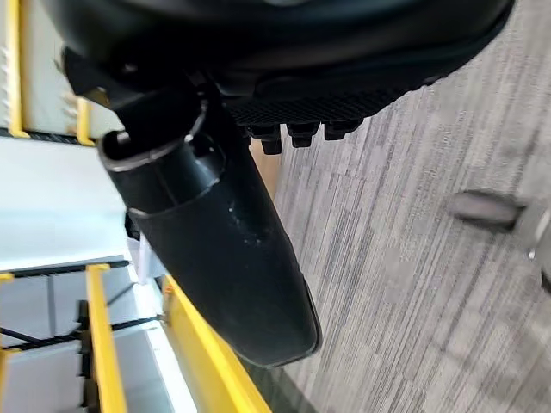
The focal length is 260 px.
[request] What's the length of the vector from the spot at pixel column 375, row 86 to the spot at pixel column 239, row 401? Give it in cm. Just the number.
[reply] 113.2
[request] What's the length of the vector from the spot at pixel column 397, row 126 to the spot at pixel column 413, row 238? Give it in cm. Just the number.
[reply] 29.1
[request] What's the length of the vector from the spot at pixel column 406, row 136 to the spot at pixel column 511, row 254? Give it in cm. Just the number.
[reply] 33.9
